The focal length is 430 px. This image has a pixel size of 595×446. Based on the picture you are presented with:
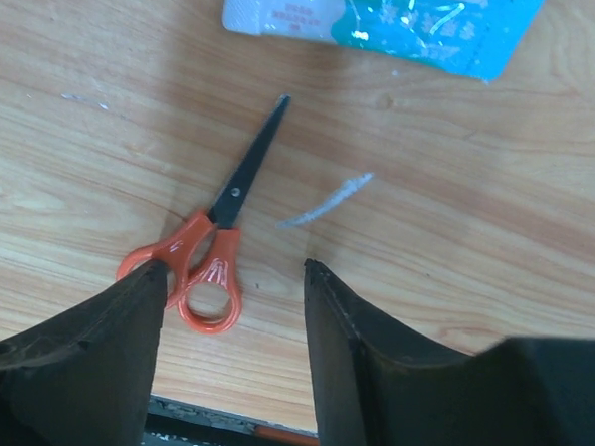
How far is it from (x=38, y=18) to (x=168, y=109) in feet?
0.13

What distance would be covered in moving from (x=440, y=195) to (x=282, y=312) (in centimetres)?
6.9

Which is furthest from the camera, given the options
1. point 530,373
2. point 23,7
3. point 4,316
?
point 4,316

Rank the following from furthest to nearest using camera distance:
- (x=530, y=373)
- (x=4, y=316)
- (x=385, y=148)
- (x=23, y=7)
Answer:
(x=4, y=316)
(x=385, y=148)
(x=23, y=7)
(x=530, y=373)

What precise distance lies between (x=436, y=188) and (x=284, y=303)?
0.215 feet

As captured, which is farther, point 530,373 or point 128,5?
point 128,5

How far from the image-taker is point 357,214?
0.468 ft

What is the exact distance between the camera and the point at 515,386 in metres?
0.03

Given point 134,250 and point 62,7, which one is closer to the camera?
point 62,7

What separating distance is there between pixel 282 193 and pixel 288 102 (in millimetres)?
29

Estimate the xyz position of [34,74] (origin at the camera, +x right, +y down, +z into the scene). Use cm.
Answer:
(-7.2, -4.1, 11.0)

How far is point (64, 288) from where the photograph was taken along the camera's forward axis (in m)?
0.15

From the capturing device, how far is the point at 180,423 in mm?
197

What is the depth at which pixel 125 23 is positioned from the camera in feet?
0.35

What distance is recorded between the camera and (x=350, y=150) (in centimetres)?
13.1

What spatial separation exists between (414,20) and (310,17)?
0.085 ft

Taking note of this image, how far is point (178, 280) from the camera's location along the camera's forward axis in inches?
5.78

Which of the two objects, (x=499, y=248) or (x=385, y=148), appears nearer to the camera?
(x=385, y=148)

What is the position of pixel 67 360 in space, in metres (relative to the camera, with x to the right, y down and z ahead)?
(-0.035, 0.021, 0.063)

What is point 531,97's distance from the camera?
128mm

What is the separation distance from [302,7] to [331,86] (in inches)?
0.90

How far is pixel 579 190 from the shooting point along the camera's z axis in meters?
0.14

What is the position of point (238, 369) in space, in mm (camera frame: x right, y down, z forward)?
(-24, 60, 175)
